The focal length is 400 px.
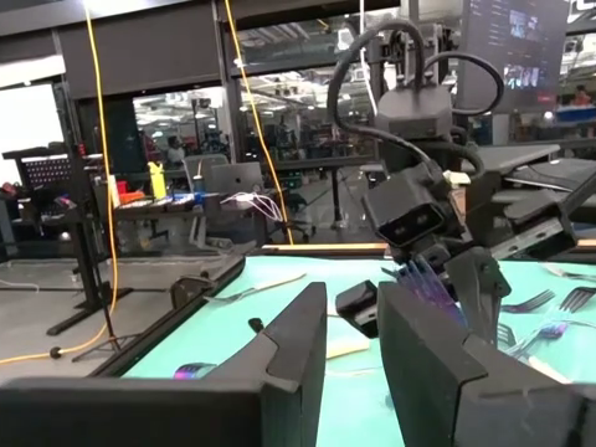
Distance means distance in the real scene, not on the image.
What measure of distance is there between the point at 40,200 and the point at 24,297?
4.916 feet

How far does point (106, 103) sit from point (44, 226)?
1.788 meters

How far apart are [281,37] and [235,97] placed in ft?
2.210

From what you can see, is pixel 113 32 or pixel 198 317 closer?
pixel 198 317

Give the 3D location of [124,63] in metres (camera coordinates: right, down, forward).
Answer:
(-1.474, -1.361, 3.480)

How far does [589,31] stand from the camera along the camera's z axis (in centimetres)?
322.0

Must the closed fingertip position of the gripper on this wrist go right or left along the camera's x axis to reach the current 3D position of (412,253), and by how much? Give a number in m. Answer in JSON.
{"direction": "right", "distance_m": 0.074}

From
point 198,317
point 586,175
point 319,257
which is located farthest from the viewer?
point 586,175

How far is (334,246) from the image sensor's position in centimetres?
87.2

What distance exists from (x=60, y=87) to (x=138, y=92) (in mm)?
646

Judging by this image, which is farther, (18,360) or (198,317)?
(18,360)

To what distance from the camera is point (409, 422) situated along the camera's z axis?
7.8 cm

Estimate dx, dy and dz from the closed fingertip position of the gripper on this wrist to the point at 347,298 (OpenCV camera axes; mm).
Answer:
(26, 41, 216)

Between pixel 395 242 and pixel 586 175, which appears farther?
pixel 586 175

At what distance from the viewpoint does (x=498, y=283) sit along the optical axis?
0.283 m

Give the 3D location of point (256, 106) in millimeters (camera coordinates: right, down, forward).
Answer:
(-374, -1067, 3686)

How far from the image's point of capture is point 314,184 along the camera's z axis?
3.710 m

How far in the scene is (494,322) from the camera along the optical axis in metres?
0.264

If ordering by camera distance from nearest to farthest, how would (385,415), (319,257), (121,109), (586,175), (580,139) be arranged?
(385,415) < (319,257) < (586,175) < (580,139) < (121,109)

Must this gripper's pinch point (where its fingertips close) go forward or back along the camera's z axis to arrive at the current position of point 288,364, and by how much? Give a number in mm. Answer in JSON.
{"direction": "back", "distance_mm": 47}

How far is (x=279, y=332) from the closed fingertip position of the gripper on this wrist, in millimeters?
39

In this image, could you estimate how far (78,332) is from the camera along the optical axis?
2.611 m

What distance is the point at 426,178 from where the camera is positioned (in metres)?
0.276

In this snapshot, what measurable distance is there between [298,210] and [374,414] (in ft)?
11.248

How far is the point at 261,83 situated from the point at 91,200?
6.625 feet

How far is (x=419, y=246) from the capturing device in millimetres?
302

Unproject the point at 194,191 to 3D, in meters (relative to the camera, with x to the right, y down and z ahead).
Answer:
(-0.668, -0.204, 2.633)
